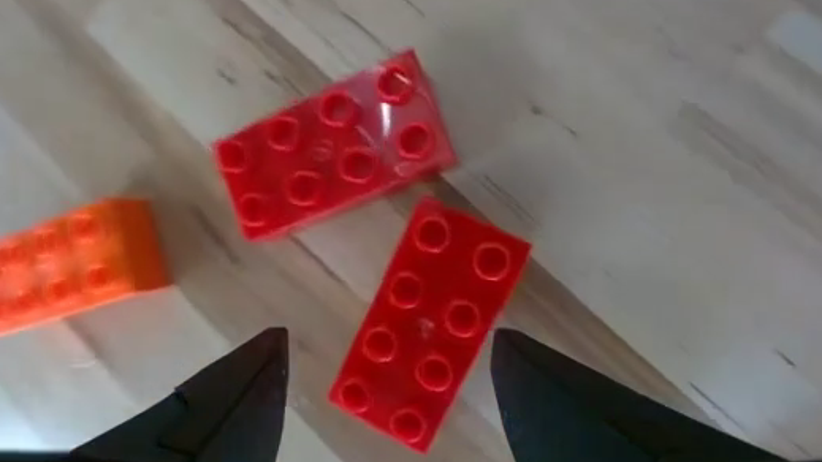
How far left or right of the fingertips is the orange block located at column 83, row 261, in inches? Roughly 3.8 in left for the orange block located at column 83, row 261.
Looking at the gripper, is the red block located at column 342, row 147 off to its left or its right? Left, no doubt.
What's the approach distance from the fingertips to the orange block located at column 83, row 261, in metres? Still 0.057 m.
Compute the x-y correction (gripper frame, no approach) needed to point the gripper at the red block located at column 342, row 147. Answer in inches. The alignment correction needed for the red block located at column 342, row 147 in gripper coordinates is 0.5 in left and 1.5 in up.
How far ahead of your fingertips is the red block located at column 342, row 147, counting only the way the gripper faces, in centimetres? 4.5 cm from the fingertips.
